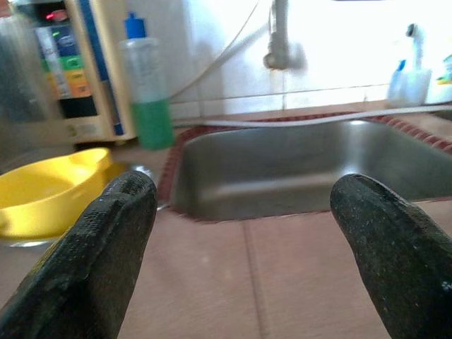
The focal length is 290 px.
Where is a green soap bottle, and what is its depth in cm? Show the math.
Position in the image: (151, 116)
Opposite edges: (127, 83), (163, 77)
Size in the image = sqrt((163 - 127)**2 + (83 - 77)**2) = 36 px
Real size ~ 5.4 cm
Depth = focal length * real size / size in the image = 290 * 5.4 / 36 = 43.5 cm
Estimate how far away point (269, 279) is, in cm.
21.0
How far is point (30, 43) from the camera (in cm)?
35.0
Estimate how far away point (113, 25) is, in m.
0.415
